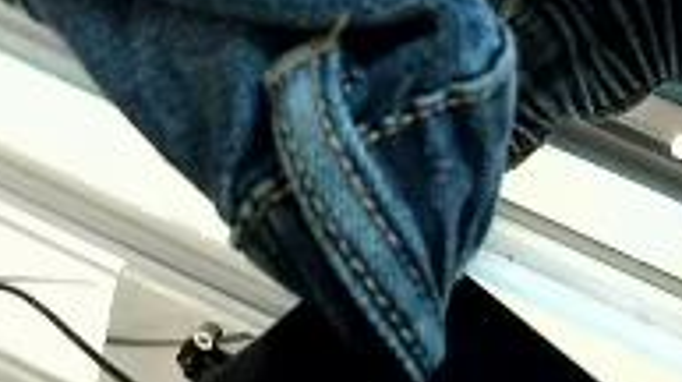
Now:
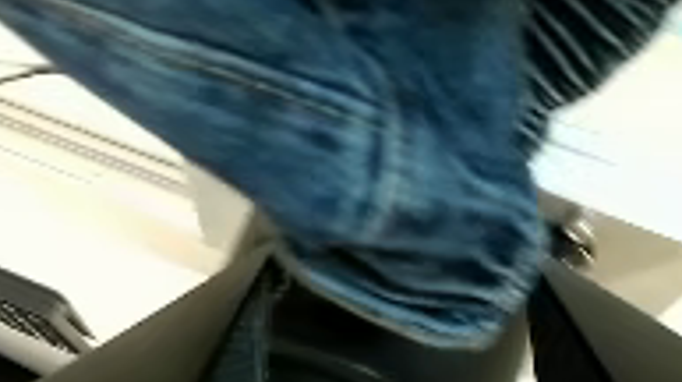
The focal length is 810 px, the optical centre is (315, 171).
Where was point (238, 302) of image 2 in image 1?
on the gripper
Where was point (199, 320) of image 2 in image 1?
on the gripper
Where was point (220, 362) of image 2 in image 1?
on the gripper
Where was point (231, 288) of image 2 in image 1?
on the gripper
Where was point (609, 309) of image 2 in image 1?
on the gripper
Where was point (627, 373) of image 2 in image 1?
on the gripper
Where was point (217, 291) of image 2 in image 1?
on the gripper
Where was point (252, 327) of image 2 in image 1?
on the gripper
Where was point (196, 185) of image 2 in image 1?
out of view
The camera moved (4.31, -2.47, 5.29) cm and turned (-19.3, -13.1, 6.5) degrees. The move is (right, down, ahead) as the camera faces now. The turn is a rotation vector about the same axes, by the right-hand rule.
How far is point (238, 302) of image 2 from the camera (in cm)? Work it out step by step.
In image 1: it moves with the camera, so can't triangulate
Depth ≈ 12.9 cm
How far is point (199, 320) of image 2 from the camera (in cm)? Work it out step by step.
In image 1: it moves with the camera, so can't triangulate
Depth ≈ 12.2 cm
